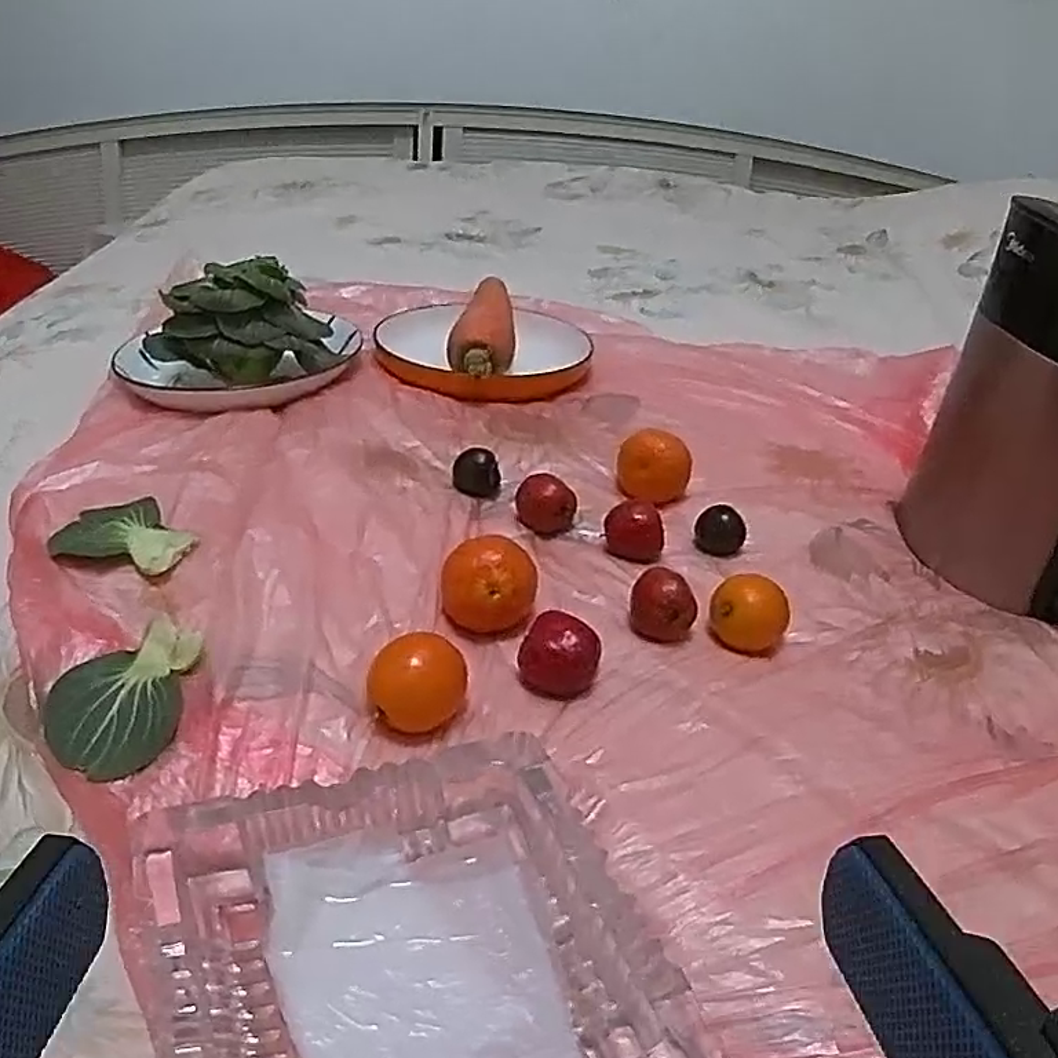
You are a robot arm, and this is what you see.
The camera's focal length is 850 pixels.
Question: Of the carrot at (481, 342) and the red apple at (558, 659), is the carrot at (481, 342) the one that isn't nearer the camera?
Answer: Yes.

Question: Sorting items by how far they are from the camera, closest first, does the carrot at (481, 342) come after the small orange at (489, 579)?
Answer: Yes.

